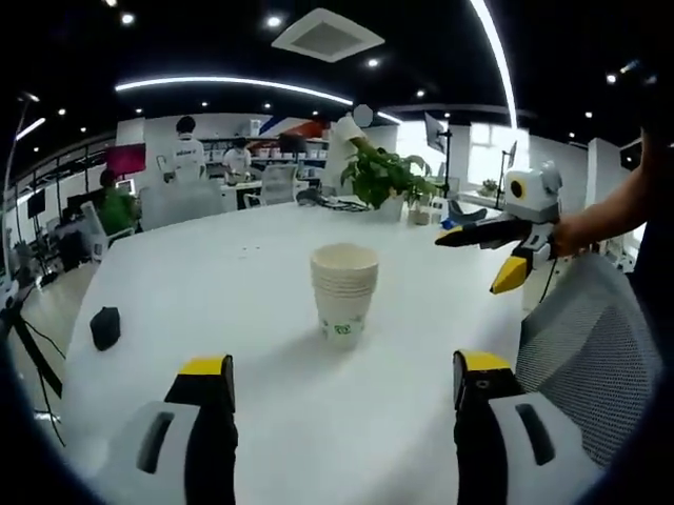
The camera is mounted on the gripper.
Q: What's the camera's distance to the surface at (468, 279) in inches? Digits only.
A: 16.9
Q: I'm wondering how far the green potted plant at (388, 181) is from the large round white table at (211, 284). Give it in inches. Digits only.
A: 27.2
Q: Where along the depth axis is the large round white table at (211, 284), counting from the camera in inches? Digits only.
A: 14.8
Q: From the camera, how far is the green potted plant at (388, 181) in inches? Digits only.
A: 31.7
